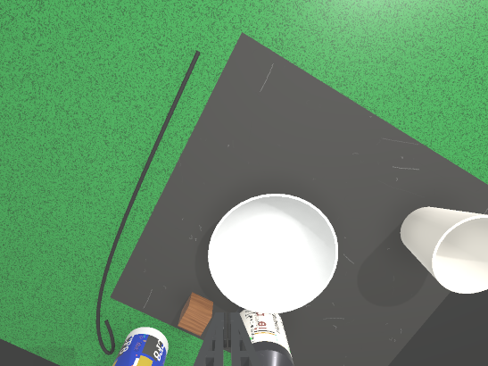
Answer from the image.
Distance from the jaw tips to the cube along the approach axis?
A: 14 cm
B: 33 cm
C: 21 cm
D: 50 cm
Answer: C: 21 cm
Is the bottle at pixel (271, 351) less than 10 cm away from the gripper tips or not?
A: Yes
B: No
Answer: B: No
Break down the path from the hand to point (156, 79) into its three gripper-frame parts.
A: left: 8 cm; up: 15 cm; forward: 24 cm
B: left: 8 cm; down: 15 cm; forward: 24 cm
C: right: 8 cm; up: 15 cm; forward: 24 cm
D: right: 8 cm; down: 15 cm; forward: 24 cm
Answer: A: left: 8 cm; up: 15 cm; forward: 24 cm
How far sideways must you move the gripper to be aligned with the cube?
A: left: 4 cm
B: right: 4 cm
Answer: A: left: 4 cm
Is the cup at a distance of less than 20 cm from the tips of the gripper fingers?
A: Yes
B: No
Answer: B: No
Give the straight-line distance between the bowl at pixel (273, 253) and the tool tip.
A: 17 cm
B: 26 cm
C: 39 cm
D: 11 cm
Answer: B: 26 cm
Shift the hand to face point (450, 114): how much over and up or down?
A: left: 27 cm; up: 11 cm
B: right: 27 cm; down: 11 cm
C: right: 27 cm; up: 11 cm
D: left: 27 cm; down: 11 cm
Answer: C: right: 27 cm; up: 11 cm
